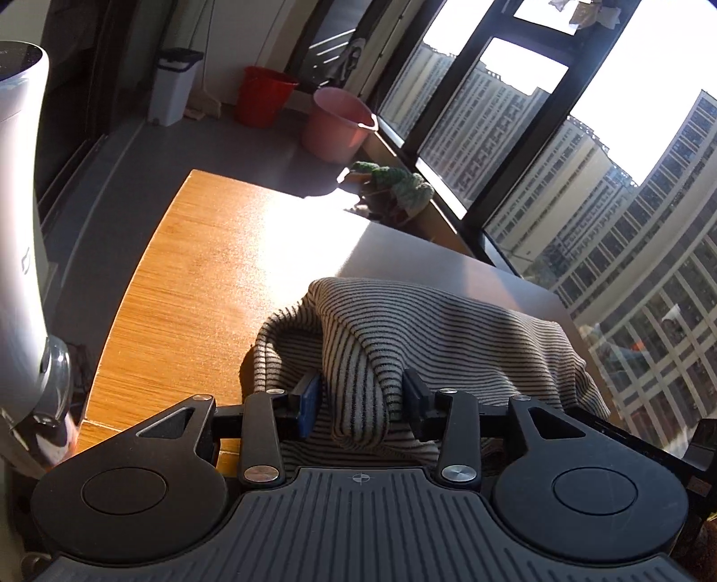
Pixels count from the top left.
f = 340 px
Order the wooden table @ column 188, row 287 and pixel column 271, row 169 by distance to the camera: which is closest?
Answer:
The wooden table @ column 188, row 287
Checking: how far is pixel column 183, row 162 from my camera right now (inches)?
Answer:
47.8 inches
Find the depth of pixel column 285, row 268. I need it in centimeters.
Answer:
27.0 centimeters
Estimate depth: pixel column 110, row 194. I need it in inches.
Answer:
34.6 inches
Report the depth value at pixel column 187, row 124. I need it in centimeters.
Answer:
144.3 centimeters
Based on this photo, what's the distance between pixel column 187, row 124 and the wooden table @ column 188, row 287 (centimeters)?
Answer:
172.1 centimeters
